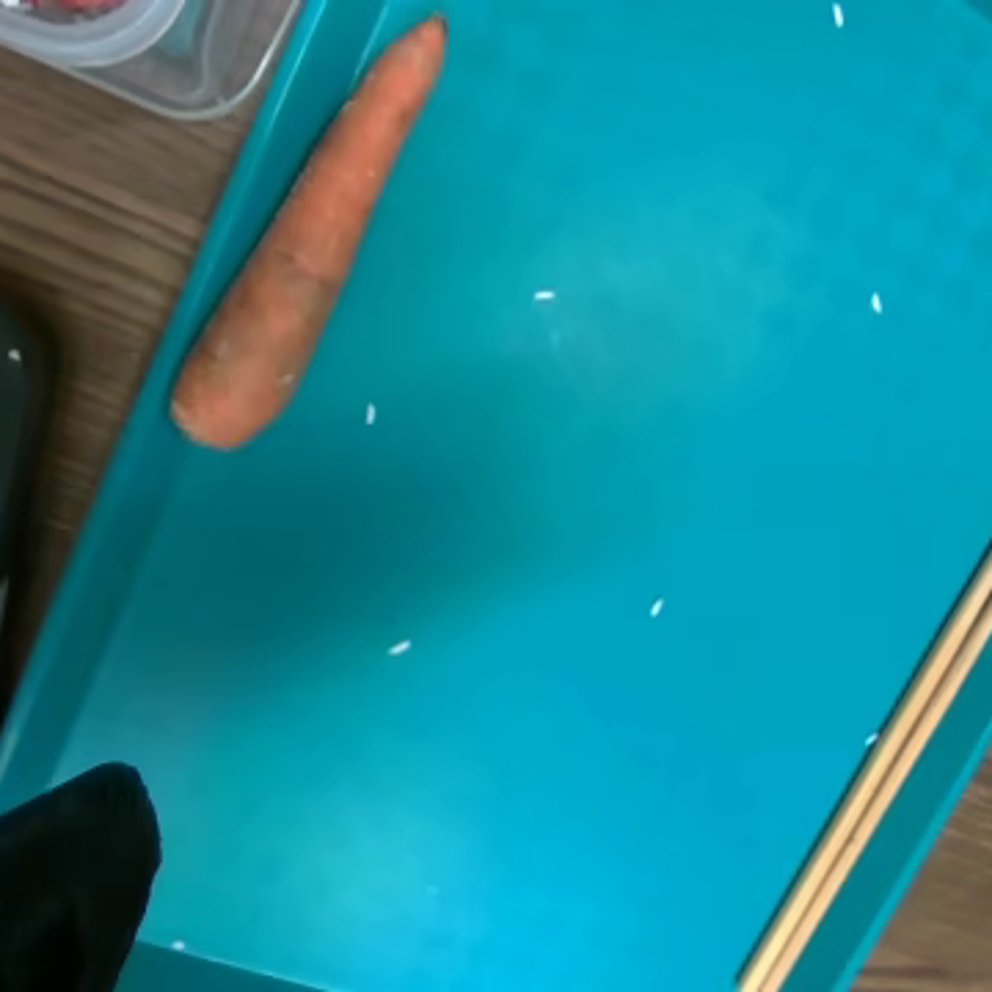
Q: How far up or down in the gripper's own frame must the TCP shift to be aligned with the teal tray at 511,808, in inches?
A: Move the gripper 6.2 in down.
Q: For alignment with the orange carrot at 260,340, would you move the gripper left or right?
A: I'd say left.
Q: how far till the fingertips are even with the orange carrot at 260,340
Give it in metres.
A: 0.157 m in the pointing direction.
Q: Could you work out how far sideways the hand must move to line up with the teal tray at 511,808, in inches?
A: That's 1.0 in to the left.
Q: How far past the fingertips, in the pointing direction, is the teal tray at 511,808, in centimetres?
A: Around 15.7 cm forward.
